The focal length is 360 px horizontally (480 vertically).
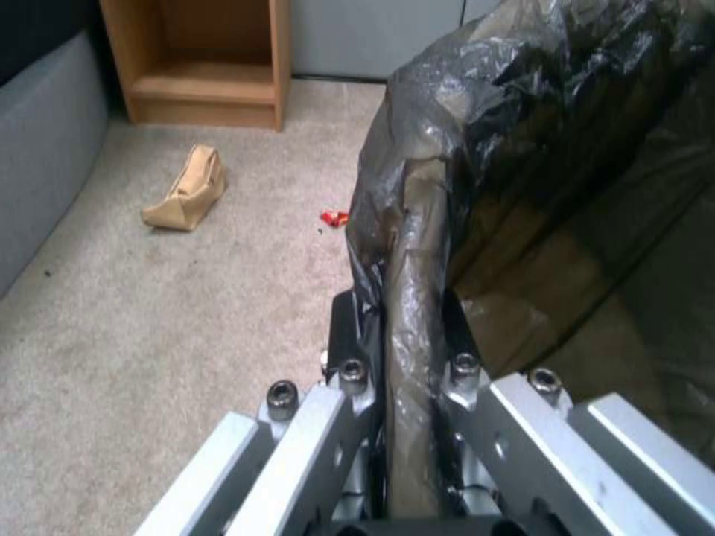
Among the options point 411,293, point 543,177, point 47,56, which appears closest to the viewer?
point 411,293

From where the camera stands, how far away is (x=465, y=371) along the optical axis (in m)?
0.103

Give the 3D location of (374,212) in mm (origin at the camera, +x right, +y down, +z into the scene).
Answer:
(6, -17, 136)

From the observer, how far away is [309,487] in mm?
75

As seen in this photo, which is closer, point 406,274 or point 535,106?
point 406,274

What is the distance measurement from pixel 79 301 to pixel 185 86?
0.559 m

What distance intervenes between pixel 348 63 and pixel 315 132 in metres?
0.334

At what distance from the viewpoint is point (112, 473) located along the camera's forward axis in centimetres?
41.8

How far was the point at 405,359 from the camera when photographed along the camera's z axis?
105 mm

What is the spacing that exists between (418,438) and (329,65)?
1.257 metres

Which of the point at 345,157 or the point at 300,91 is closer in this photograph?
the point at 345,157

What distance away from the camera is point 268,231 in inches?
28.27

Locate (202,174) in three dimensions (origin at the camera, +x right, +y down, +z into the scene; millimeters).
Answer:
(-314, -149, 741)

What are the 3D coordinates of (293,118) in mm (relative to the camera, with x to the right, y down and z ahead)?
(-182, -326, 1039)

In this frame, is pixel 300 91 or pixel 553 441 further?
pixel 300 91

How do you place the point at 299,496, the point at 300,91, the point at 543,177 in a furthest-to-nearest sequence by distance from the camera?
the point at 300,91 → the point at 543,177 → the point at 299,496

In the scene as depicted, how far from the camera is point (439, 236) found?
0.122 metres

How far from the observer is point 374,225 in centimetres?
13.6

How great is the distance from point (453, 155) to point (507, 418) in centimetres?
7.3

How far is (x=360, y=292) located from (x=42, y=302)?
0.636m

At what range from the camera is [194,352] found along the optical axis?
0.529 meters

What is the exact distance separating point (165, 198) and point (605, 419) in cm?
74.3

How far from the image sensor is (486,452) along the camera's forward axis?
92 mm
